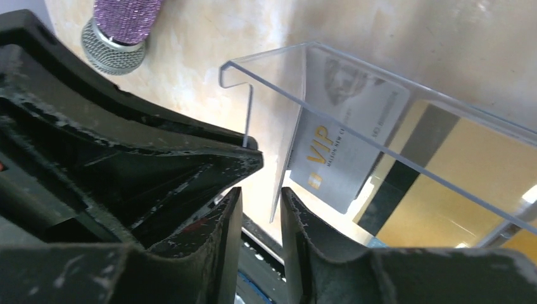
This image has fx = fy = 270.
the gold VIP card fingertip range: 5 centimeters
